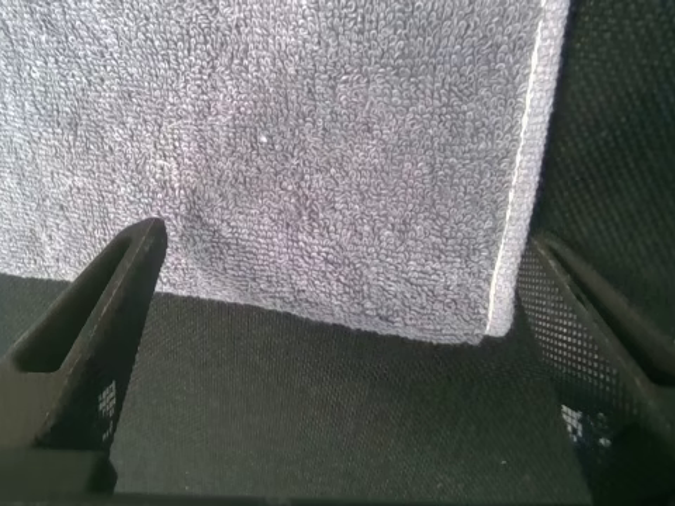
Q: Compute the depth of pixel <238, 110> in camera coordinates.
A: 0.120m
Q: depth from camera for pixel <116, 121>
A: 0.129m
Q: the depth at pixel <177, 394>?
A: 0.183m
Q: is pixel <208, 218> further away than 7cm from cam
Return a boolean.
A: true
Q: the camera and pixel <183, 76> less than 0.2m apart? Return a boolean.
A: true
